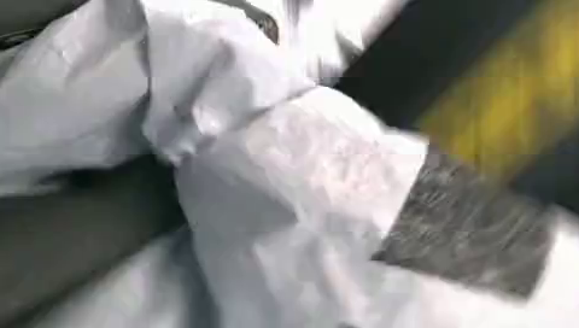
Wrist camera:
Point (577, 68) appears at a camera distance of 19.2 cm.
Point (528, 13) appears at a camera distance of 19.1 cm.
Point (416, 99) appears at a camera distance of 21.5 cm.
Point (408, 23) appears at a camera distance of 20.6 cm.
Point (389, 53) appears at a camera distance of 21.2 cm.
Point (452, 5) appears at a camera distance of 19.8 cm.
